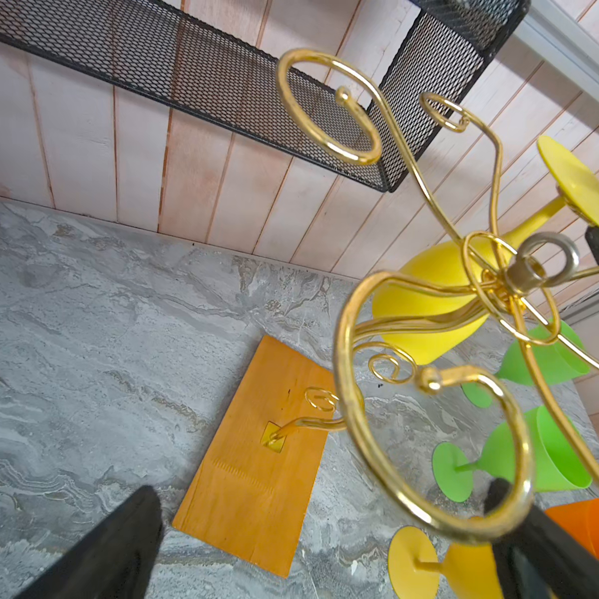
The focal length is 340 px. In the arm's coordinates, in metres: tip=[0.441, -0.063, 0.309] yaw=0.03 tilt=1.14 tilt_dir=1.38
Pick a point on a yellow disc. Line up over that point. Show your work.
Yellow disc: pixel (586, 194)
Spot straight below the gripper: (187, 543)
Error right in the image ≈ 0.140 m
Error up in the image ≈ 0.143 m
Image right, in the arm's axes = (cos(yaw), sin(yaw)) = (cos(0.03), sin(0.03)) = (1.000, 0.030)
Image up, in the arm's axes = (-sin(yaw), cos(yaw)) = (-0.030, 1.000)
Move = error right × image right + error up × image up = 0.140 × (1.000, 0.030) + 0.143 × (-0.030, 1.000) = (0.136, 0.147) m
Goal = tip + move = (0.441, -0.063) + (0.136, 0.147) = (0.577, 0.084) m
Distance to move = √(0.136² + 0.147²) = 0.200 m
Lined up before the move (within 0.02 m)? 0.200 ≥ 0.02, so no
